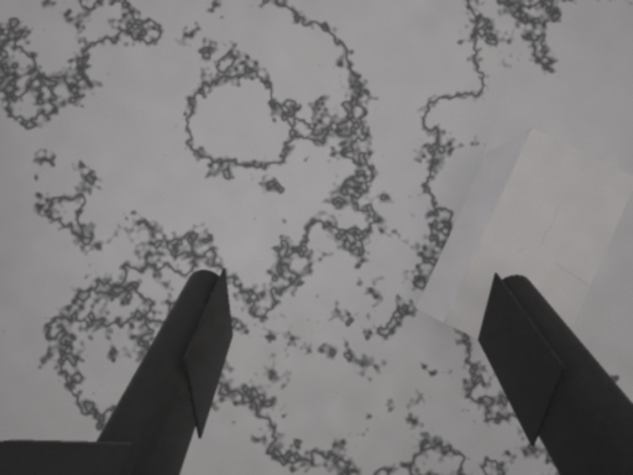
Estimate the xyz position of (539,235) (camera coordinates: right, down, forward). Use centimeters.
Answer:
(7.1, -0.1, 12.5)

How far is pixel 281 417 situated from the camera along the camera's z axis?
15.3 centimetres

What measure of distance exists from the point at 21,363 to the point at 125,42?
133 mm

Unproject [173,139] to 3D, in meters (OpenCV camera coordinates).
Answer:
(-0.057, -0.039, 0.156)

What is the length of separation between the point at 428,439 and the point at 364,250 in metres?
0.08

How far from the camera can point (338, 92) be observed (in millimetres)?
158

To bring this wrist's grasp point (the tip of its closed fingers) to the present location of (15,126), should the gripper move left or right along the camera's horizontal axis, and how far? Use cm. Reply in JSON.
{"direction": "left", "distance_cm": 13.1}

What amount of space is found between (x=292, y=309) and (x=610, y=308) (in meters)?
0.13

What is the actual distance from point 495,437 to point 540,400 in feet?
0.29

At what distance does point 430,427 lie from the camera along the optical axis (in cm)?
15.3

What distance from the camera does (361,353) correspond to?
6.07 inches

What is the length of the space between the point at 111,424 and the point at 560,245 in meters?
0.13

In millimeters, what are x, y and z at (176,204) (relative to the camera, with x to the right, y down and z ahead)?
(-56, -13, 155)

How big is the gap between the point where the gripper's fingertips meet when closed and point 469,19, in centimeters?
13.0

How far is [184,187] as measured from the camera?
6.13 inches

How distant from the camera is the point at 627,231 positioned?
15.8 cm

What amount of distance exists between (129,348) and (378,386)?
0.325 ft

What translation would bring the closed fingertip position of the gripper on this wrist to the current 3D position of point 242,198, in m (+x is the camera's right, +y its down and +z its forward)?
(-0.041, -0.035, 0.046)

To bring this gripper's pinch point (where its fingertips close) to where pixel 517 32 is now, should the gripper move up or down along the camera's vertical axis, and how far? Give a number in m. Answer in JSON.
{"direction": "up", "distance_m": 0.103}

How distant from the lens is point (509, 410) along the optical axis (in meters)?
0.15

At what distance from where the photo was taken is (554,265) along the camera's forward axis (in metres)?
0.12

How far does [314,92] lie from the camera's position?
0.16 metres
